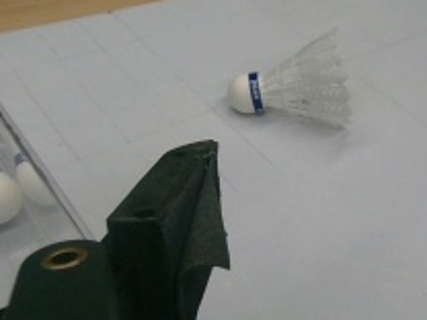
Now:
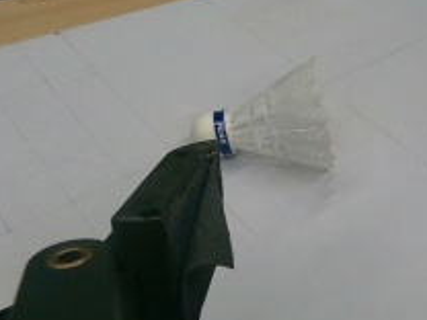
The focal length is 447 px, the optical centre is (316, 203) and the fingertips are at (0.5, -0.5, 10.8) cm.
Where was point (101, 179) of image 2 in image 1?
[152, 125]
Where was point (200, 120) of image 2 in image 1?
[236, 80]
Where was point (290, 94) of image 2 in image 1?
[315, 57]
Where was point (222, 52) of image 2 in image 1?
[252, 33]
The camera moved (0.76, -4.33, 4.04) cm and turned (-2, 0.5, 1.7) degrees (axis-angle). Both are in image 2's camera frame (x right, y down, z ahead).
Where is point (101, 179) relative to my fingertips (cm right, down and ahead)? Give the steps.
Same point in image 1: (152, 125)
Lens distortion: small
Without the rotation = (152, 125) rotated by (2, -0.5, -1.7) degrees = (144, 114)
Disparity in y = 114 − 179 = -65 px
Pixels from centre = 114 − 203 = -89 px
Depth = (focal length × move down − pixels from centre × move ahead) / disparity = (447 × (-4.33) − (-89) × 4.04) / (-65) = (-1935.51 − (-359.56)) / (-65) = -1575.95 / (-65) = 24.2 cm
Right of the camera = (x − centre x) × depth / focal length = (101 − 316) × 24.2 / 447 = -11.6 cm
Down from the camera = (y − centre y) × depth / focal length = (179 − 203) × 24.2 / 447 = -1.3 cm
From the fingertips = (right, down, depth) − fingertips = (-11.6, -1.3, 24.2) − (0.5, -0.5, 10.8) = (-12.1, -0.8, 13.4) cm
Between the fingers? no
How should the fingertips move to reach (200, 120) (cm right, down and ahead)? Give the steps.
Same point in image 1: (236, 80)
Lens distortion: small
Without the rotation = (236, 80) rotated by (2, -0.5, -1.7) degrees = (227, 65)
Disparity in y = 65 − 120 = -55 px
Pixels from centre = 65 − 203 = -138 px
Depth = (focal length × move down − pixels from centre × move ahead) / disparity = (447 × (-4.33) − (-138) × 4.04) / (-55) = (-1935.51 − (-557.52)) / (-55) = -1377.99 / (-55) = 25.1 cm
Right of the camera = (x − centre x) × depth / focal length = (200 − 316) × 25.1 / 447 = -6.5 cm
Down from the camera = (y − centre y) × depth / focal length = (120 − 203) × 25.1 / 447 = -4.7 cm
From the fingertips = (right, down, depth) − fingertips = (-6.5, -4.7, 25.1) − (0.5, -0.5, 10.8) = (-7.0, -4.2, 14.3) cm
Between the fingers? no
